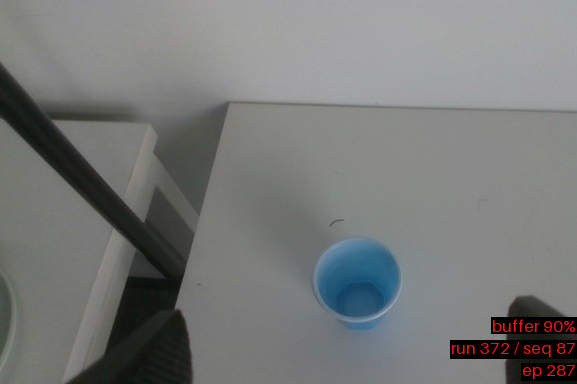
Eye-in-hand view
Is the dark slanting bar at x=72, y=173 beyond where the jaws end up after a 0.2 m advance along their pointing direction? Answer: yep
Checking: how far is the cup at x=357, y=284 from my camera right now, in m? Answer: 0.494 m
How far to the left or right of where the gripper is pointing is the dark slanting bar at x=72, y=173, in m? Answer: left by 0.186 m
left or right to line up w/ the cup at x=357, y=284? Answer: right
